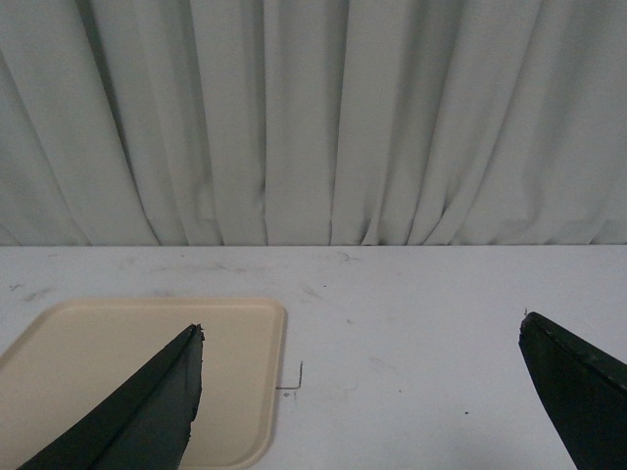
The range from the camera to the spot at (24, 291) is fifty-five centimetres.
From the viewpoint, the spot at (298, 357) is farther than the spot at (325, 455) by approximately nine centimetres.
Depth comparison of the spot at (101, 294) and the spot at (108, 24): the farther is the spot at (101, 294).
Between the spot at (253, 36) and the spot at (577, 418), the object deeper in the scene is the spot at (253, 36).
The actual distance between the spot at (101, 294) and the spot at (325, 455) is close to thirty-eight centimetres.
